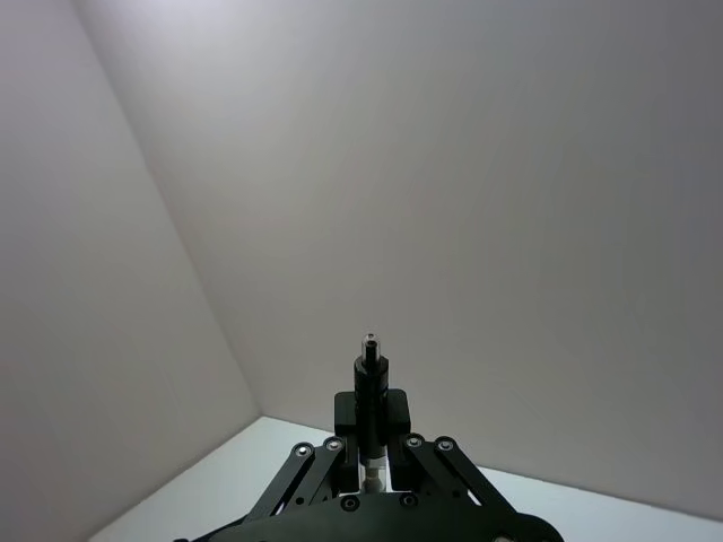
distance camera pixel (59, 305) 81.1 centimetres
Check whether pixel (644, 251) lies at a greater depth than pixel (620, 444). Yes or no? no
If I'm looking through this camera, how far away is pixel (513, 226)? 44.0 centimetres
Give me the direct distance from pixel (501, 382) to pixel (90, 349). 74.4 centimetres
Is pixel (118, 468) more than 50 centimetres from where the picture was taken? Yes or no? yes
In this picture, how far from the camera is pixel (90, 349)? 83.7 centimetres
